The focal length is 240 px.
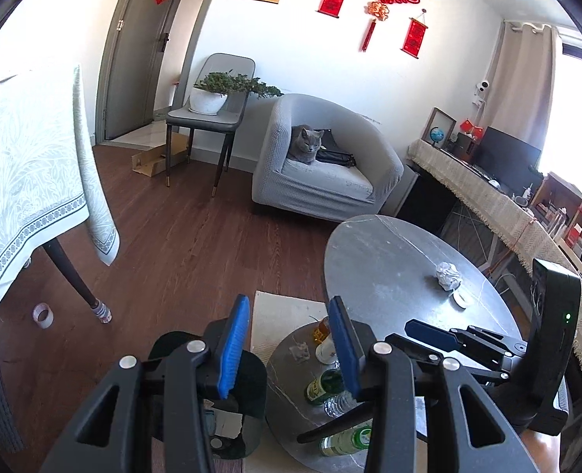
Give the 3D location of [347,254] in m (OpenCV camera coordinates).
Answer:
(0.081, 0.025, 0.337)

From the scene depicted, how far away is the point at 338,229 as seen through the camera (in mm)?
383

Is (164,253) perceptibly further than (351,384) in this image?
Yes

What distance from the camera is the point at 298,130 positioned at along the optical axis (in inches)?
41.80

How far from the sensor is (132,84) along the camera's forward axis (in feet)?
5.132

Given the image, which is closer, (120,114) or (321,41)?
(321,41)

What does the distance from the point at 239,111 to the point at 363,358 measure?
5.051 feet

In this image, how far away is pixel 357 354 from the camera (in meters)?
0.073

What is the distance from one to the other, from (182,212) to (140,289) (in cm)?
51.1

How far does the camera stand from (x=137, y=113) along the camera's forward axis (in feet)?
6.073

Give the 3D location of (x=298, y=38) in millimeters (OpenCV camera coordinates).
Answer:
(54, -1290, 1163)

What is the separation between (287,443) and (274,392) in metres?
0.139

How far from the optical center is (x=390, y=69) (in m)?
1.264

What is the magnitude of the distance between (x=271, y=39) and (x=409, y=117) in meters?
1.128

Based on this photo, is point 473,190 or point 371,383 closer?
point 371,383

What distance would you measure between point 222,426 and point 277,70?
1.793 metres

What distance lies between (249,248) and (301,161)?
0.470 m

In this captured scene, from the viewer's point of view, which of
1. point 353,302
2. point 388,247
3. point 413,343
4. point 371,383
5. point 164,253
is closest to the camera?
point 371,383

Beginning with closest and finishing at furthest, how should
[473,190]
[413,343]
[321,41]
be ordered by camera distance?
[413,343] < [473,190] < [321,41]

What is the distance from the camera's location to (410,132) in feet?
5.056

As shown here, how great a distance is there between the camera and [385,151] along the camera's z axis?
1150mm

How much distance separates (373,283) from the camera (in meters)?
0.302

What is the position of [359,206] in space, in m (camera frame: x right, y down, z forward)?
(0.360, -0.156, 1.216)
